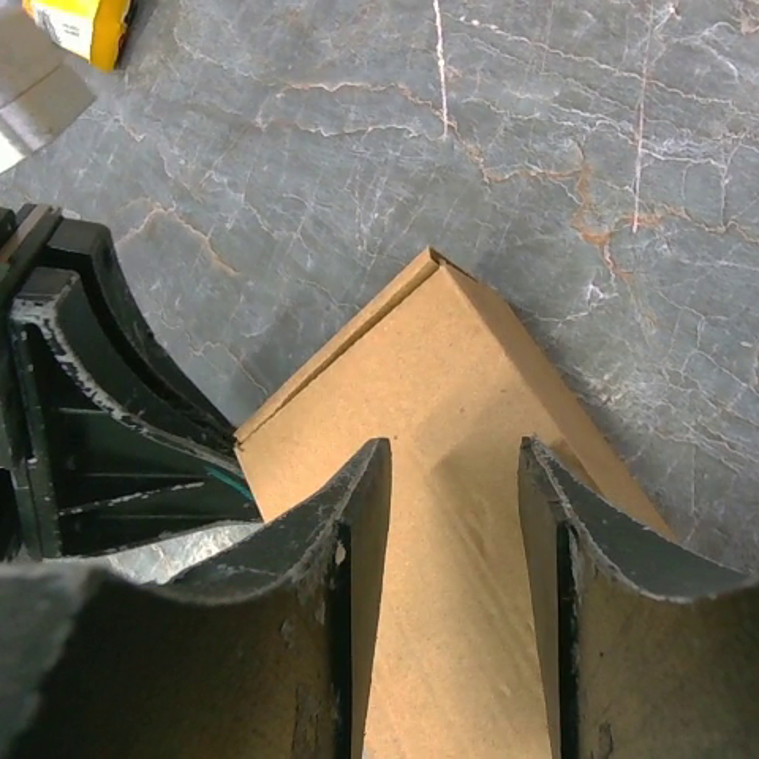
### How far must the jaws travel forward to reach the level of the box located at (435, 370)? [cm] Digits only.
3.0

